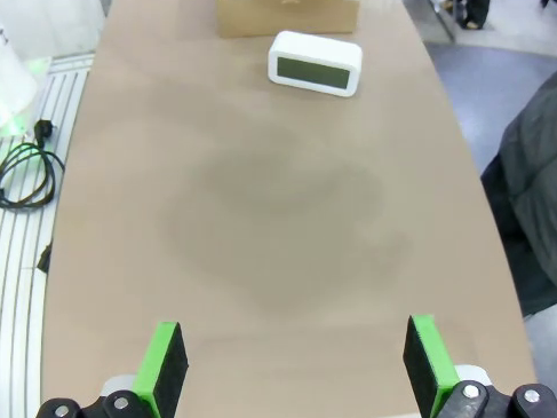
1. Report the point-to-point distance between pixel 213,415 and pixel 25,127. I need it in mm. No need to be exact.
About 693 mm.
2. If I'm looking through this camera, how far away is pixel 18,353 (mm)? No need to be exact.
About 549 mm.
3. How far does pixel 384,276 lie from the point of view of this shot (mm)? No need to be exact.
About 485 mm.
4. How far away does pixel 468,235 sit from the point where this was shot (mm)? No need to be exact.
About 512 mm.
